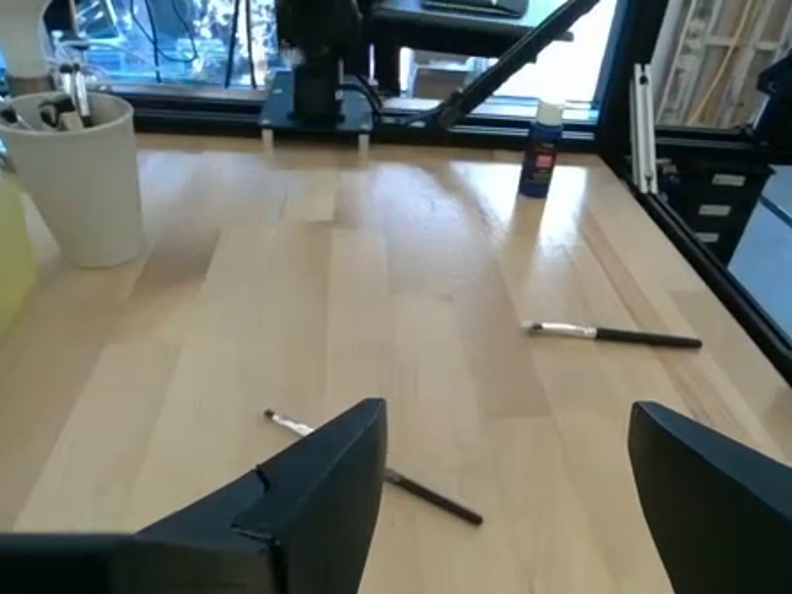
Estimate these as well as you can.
Say whether the cup at pixel (77, 165) is left of the gripper. Answer: Yes.
Tool tip moves 0.16 m along its heading. Still short of the cup at pixel (77, 165) afterwards? Answer: Yes.
Wrist camera view: which way, up or down, to aim the gripper at the cup at pixel (77, 165)? Use a full sentence. Answer: To be aimed dead at the cup at pixel (77, 165), I should move in my camera view up.
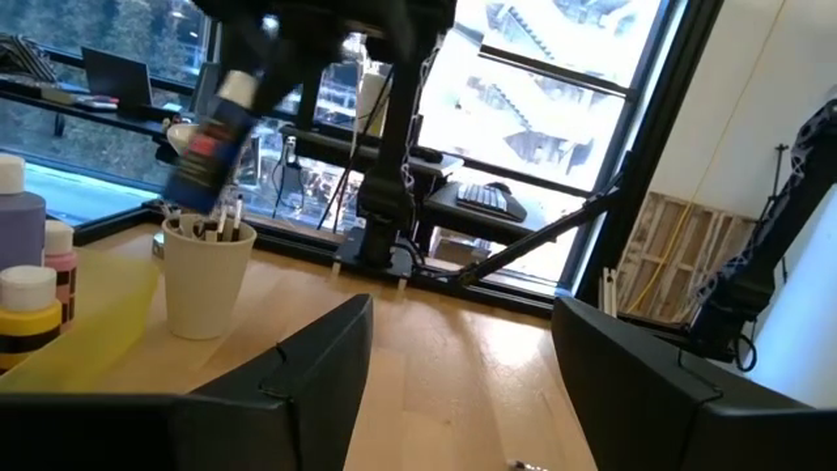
Say whether the cup at pixel (204, 266) is left of the gripper. Answer: Yes.
Tool tip moves 0.1 m along its heading. Still short of the cup at pixel (204, 266) afterwards? Answer: Yes.
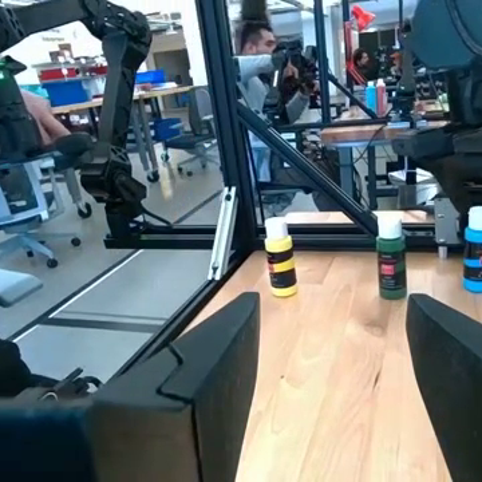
Say whether the yellow bottle at pixel (277, 241) is left of the gripper. Answer: Yes.
Tool tip moves 0.6 m along its heading. Still short of the green bottle at pixel (390, 233) afterwards? Answer: No.
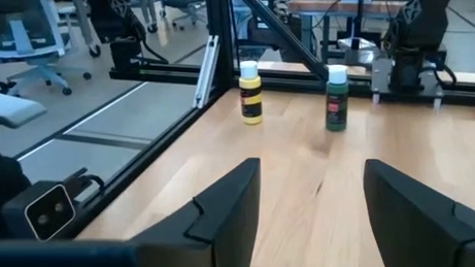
Say whether the yellow bottle at pixel (250, 80) is left of the gripper. Answer: Yes.
Tool tip moves 0.2 m along its heading. Still short of the yellow bottle at pixel (250, 80) afterwards? Answer: Yes.
